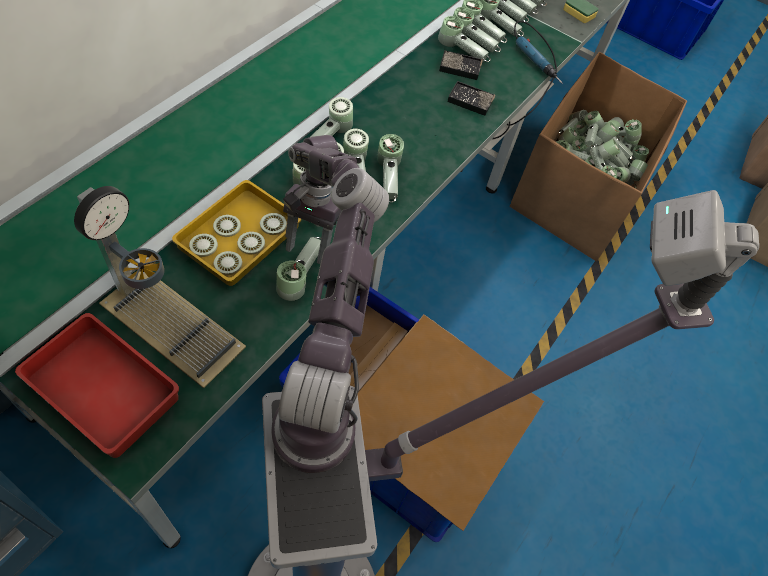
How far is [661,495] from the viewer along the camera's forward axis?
2.02 m

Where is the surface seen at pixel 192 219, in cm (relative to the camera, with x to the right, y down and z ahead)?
(-44.1, -15.8, 147.1)

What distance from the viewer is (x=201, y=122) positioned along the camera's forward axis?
1.65 metres

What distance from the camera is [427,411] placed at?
67.21 inches

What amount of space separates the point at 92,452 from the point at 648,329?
97.0 centimetres

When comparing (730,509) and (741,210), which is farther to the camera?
(741,210)

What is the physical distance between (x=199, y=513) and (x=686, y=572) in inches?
56.90

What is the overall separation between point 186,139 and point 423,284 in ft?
3.46

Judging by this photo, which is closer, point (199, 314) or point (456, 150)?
point (199, 314)

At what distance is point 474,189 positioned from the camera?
2.65 meters

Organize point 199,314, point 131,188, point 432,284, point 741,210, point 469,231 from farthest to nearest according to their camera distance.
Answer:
1. point 741,210
2. point 469,231
3. point 432,284
4. point 131,188
5. point 199,314

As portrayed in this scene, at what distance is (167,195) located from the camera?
4.949 feet

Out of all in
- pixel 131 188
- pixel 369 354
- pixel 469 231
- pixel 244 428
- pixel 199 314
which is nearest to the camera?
pixel 199 314

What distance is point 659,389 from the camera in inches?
87.74

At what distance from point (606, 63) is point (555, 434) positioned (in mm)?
1524

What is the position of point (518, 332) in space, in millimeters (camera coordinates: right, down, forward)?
(483, 160, 2293)

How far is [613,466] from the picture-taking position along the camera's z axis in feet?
6.74

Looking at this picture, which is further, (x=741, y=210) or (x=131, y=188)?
(x=741, y=210)

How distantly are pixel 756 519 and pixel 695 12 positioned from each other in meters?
2.38

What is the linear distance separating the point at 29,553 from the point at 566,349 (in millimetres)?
1734

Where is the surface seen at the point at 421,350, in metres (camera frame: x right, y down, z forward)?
(0.106, 0.177, 1.807)

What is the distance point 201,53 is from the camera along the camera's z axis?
5.853ft

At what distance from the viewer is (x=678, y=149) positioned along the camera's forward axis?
292.9 cm
